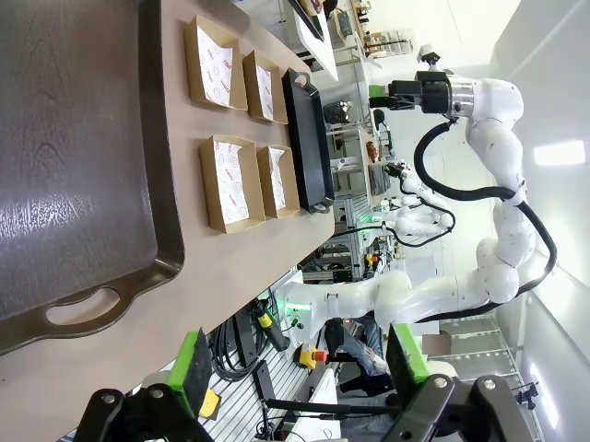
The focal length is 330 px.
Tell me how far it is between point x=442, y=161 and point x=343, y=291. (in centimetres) 399.6 centimetres
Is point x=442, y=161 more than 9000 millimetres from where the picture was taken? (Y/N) N
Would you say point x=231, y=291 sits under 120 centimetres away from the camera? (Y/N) Y
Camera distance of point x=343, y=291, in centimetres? 103.4 centimetres
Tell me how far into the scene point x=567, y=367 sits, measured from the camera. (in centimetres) 212.1 centimetres
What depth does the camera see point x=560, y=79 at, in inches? 74.9 inches
